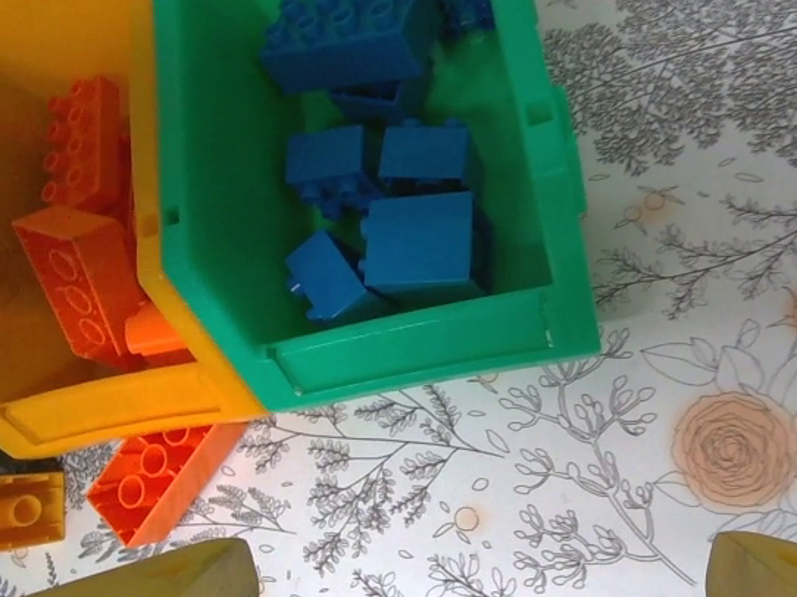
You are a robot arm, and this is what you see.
If you had to point to where the green container at <233, 218> isn't, would you point right or left of centre?
right
From the point of view of a person staring straight into this camera, is the green container at <233, 218> toward their right or left?
right
